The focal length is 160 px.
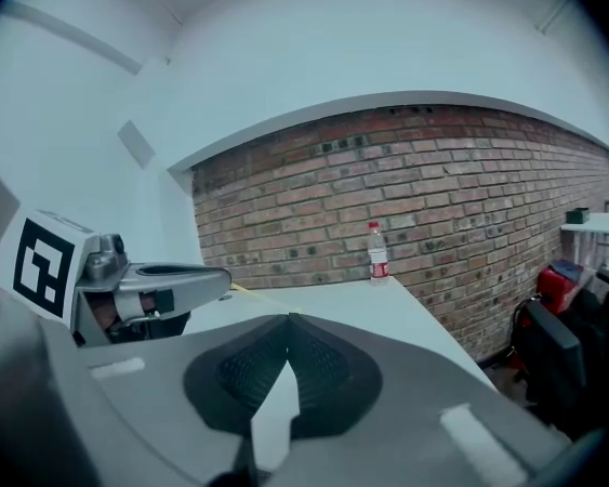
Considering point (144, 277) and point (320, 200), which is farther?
point (320, 200)

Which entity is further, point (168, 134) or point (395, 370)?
point (168, 134)

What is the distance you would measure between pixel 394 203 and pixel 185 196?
99.4 centimetres

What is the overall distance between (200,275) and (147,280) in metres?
0.045

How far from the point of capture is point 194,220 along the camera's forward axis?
0.763 m

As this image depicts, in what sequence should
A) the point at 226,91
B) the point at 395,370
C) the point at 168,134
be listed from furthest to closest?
1. the point at 168,134
2. the point at 226,91
3. the point at 395,370

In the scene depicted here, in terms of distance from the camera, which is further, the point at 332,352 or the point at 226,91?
the point at 226,91

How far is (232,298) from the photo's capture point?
677mm

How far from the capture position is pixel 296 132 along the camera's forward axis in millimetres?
630

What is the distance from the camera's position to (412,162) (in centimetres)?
56.1

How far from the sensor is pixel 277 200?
67.9cm

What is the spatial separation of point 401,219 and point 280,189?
0.507m

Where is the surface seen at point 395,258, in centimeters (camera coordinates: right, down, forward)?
(36.1, 5.9, 61.3)

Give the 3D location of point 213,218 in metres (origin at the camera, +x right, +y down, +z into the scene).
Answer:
(-0.458, -0.128, 0.746)

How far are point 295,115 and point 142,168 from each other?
2.529 ft

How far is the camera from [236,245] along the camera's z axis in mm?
735

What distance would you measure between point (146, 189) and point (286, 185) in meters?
0.663

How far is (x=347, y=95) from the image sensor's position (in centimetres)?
44.4

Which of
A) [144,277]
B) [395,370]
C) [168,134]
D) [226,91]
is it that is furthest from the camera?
[168,134]

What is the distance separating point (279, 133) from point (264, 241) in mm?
497

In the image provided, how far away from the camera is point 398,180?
58.1 cm

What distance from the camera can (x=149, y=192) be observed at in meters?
0.548

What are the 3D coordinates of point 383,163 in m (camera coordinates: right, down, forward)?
(0.319, -0.312, 0.585)
